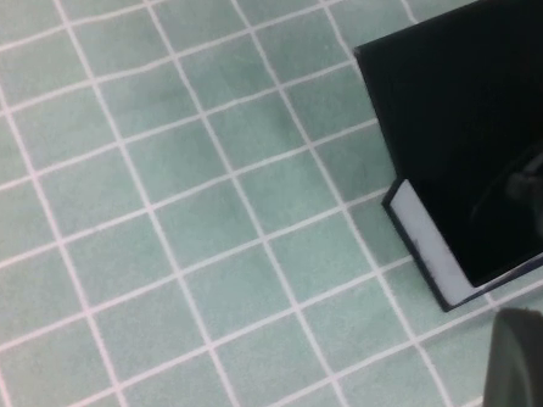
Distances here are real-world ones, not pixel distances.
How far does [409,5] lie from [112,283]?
24.1 centimetres

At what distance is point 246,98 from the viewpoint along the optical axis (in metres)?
0.412

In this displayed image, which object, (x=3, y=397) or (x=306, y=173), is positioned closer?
(x=3, y=397)

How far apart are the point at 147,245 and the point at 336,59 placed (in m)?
0.155

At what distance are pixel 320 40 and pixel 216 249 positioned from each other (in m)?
0.142

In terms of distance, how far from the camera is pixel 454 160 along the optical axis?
341 mm

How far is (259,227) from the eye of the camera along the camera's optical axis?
0.383 meters

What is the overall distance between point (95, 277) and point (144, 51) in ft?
0.438

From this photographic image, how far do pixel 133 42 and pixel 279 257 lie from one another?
150 mm

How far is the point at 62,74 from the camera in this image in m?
0.406

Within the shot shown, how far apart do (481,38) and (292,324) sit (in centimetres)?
16.4

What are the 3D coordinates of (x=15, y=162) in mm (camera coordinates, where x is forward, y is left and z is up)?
(384, 133, 21)

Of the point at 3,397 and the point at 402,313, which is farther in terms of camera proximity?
the point at 402,313

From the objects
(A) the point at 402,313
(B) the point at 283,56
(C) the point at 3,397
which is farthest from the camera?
(B) the point at 283,56

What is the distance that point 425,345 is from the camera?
1.204 ft

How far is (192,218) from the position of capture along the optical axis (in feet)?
1.251

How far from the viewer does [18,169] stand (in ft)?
1.255

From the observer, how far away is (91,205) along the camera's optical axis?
0.379m

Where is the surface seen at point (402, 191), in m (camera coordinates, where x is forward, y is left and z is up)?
(0.353, -0.063, 0.006)

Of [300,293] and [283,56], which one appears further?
[283,56]

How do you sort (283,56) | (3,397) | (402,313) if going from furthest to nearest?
1. (283,56)
2. (402,313)
3. (3,397)

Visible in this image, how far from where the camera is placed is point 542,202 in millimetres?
340

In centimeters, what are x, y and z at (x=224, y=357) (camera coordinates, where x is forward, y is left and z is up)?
(35.6, 2.3, -7.5)
